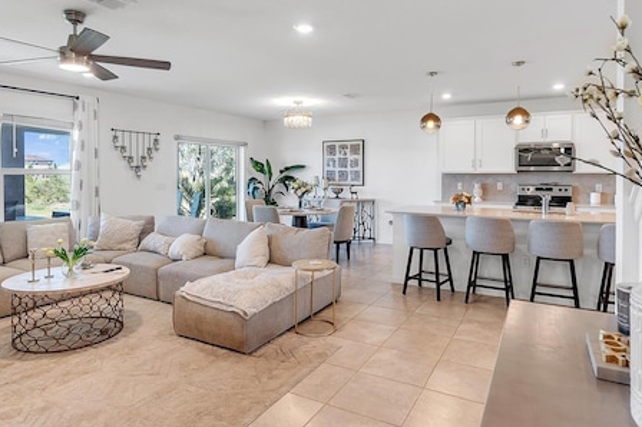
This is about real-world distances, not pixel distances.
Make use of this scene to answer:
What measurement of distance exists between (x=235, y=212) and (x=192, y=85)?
3.71 m

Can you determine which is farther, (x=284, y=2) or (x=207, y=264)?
(x=207, y=264)

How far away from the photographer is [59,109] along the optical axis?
212 inches

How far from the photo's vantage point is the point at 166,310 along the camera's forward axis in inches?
166

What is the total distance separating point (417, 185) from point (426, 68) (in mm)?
3303

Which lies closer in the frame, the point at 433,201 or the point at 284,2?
the point at 284,2

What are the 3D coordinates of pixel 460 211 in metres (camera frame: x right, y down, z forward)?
(1.68, -0.03, 5.03)

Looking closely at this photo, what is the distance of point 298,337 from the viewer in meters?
3.53

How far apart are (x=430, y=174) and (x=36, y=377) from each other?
6.49 metres

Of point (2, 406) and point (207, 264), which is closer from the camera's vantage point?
point (2, 406)

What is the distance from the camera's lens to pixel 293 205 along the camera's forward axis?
30.2ft

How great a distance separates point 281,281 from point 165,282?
59.1 inches

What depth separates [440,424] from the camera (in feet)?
7.71

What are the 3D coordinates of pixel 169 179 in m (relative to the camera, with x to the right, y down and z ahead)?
(-2.58, -0.58, 7.03)

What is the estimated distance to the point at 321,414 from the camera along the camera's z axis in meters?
2.43

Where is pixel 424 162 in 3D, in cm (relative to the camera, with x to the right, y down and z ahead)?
(191, -95, 768)

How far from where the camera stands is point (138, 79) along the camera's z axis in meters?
5.23

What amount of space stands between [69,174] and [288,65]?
136 inches

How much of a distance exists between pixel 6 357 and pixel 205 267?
175cm

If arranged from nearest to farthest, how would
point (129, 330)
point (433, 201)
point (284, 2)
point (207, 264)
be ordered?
point (284, 2) < point (129, 330) < point (207, 264) < point (433, 201)

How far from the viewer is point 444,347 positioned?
11.0 feet

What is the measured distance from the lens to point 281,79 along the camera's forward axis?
17.3 ft

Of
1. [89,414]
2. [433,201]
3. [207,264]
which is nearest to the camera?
[89,414]
